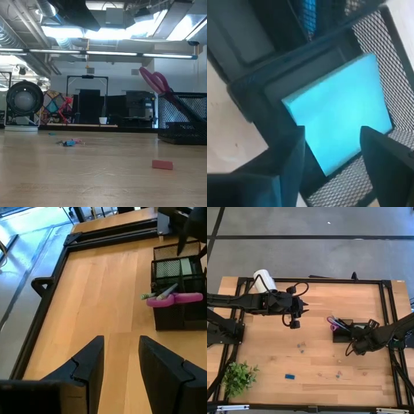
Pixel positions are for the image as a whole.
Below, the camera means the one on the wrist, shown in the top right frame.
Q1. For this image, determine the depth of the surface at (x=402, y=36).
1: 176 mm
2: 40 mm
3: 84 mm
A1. 1

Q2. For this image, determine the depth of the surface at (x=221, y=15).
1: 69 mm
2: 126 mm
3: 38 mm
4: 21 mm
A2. 2

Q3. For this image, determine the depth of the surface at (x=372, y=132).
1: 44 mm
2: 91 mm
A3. 2

